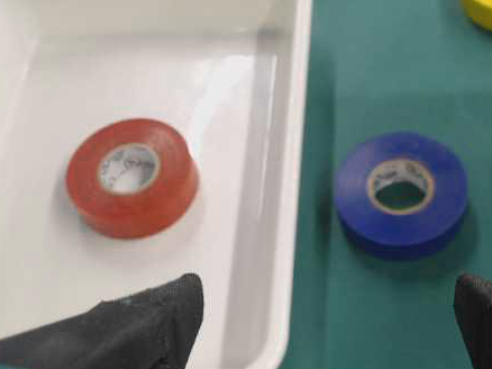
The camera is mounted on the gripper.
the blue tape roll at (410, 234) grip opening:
7.2 centimetres
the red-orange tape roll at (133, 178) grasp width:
7.0 centimetres
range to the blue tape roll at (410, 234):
38.3 centimetres
